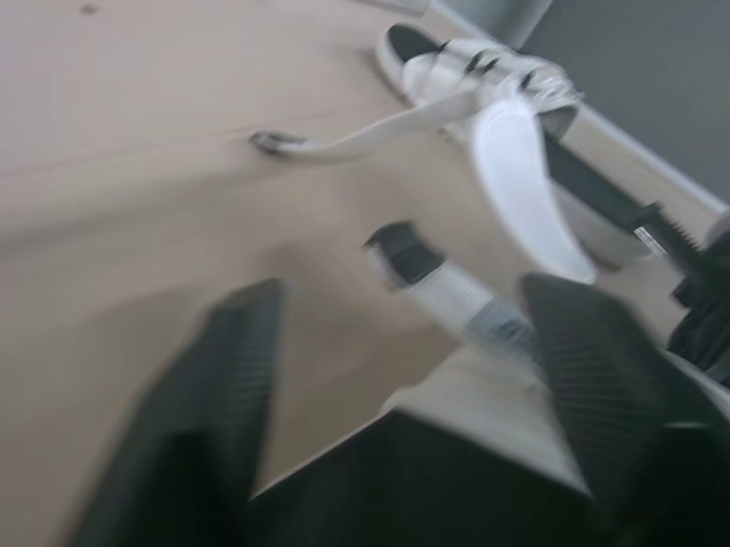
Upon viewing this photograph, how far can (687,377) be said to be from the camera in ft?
0.228

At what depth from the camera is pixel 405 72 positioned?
335 mm

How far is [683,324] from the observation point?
0.674ft

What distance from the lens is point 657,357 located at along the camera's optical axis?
0.071 meters

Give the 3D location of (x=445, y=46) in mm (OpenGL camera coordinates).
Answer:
(58, 171, -341)

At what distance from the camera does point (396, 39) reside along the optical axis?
1.196 feet

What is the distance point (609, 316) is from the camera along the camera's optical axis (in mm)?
78

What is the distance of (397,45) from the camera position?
36.1cm

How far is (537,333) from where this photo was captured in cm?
9.3

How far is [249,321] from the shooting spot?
3.10 inches
